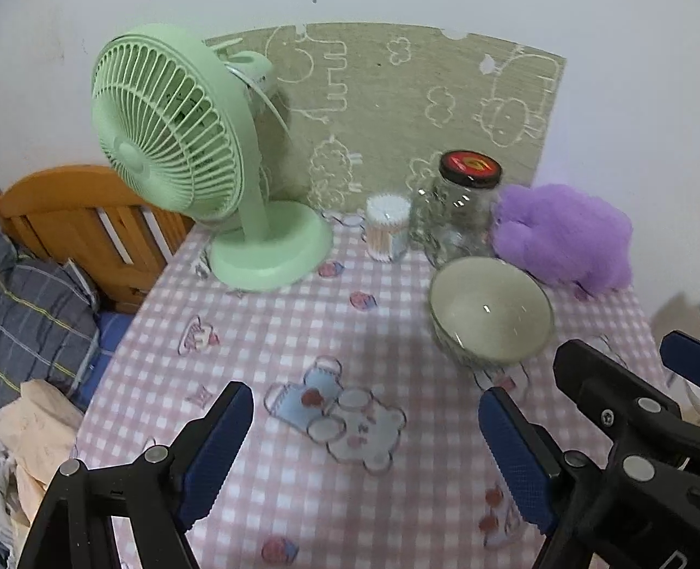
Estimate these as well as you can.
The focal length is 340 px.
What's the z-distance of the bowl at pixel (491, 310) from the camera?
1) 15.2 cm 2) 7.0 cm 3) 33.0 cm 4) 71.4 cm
3
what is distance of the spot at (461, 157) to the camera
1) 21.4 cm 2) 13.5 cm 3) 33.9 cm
3
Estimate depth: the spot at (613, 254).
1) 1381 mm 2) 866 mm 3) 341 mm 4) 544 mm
3
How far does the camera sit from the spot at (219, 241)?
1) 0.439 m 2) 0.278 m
1
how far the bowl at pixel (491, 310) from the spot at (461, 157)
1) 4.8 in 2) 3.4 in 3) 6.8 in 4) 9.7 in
3
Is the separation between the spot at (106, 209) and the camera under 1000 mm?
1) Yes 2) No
1
